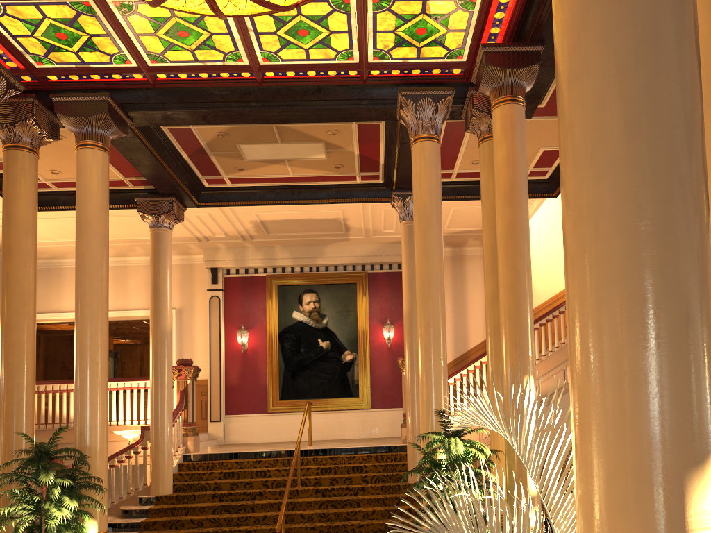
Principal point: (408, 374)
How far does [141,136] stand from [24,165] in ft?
5.19

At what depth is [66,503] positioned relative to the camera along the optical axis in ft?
19.7

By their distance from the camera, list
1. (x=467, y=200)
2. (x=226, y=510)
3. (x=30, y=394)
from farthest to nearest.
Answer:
(x=467, y=200) > (x=226, y=510) > (x=30, y=394)

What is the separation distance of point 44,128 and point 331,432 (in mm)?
9292

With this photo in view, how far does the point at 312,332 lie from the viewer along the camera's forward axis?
15061 millimetres

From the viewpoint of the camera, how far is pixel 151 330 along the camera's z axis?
10065 mm

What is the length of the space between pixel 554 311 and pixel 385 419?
5244 mm

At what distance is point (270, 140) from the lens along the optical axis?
8892 millimetres

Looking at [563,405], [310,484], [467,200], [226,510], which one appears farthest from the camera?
[563,405]

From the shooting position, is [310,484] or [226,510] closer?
[226,510]

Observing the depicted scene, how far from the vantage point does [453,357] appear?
15.4m

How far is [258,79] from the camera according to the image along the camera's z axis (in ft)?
23.4

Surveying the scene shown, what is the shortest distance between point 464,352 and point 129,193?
847 cm

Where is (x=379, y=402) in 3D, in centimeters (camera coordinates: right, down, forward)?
(-58, 70, 1503)

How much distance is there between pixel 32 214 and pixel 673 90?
24.9 ft

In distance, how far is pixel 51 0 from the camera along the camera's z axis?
5686 millimetres

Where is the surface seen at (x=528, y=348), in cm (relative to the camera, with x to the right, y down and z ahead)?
(129, -27, 622)

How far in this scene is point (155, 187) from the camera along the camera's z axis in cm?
968

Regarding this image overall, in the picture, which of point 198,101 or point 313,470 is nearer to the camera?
point 198,101

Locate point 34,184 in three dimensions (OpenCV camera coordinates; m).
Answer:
(-4.35, -2.23, 7.08)

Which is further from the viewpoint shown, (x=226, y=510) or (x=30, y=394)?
(x=226, y=510)

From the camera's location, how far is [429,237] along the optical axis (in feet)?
23.2

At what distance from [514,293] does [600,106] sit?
485cm
